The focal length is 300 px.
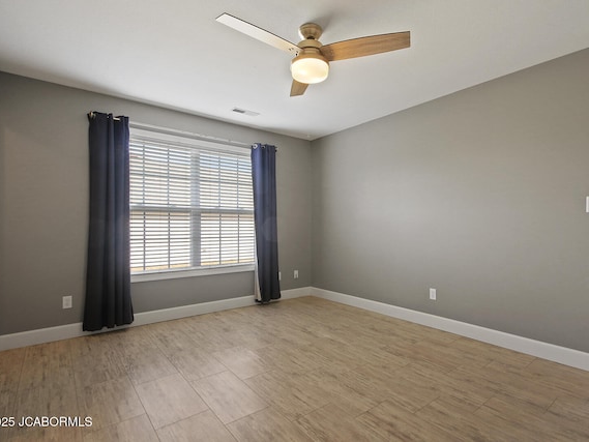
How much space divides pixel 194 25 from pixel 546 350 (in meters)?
3.87

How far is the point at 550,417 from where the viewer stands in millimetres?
1766

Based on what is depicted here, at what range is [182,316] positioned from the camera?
3.89 metres

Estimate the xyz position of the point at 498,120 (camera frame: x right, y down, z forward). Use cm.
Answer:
(200, -98, 286)

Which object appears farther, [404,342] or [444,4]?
[404,342]

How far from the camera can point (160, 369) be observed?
2.53 m

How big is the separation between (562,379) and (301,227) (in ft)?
11.7

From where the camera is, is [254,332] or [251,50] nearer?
[251,50]

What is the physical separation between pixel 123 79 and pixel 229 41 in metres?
1.34

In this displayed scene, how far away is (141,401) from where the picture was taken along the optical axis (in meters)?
2.06

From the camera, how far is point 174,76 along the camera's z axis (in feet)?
9.74

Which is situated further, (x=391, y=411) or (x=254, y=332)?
(x=254, y=332)

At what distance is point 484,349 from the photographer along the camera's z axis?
275cm

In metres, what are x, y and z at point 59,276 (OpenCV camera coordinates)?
(-2.37, 0.57, 3.16)

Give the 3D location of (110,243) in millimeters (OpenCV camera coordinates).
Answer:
(-1966, 245, 3331)

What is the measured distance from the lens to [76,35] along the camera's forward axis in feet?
7.79

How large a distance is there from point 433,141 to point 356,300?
236 centimetres

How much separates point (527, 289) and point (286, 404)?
2.35m

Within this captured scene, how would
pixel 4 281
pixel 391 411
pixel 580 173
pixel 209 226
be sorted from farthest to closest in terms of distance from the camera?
pixel 209 226 → pixel 4 281 → pixel 580 173 → pixel 391 411

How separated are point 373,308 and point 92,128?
3.96 m

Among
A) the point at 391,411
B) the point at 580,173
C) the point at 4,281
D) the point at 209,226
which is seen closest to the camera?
the point at 391,411

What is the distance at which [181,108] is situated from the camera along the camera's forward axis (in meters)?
3.82

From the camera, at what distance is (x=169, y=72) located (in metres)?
2.91
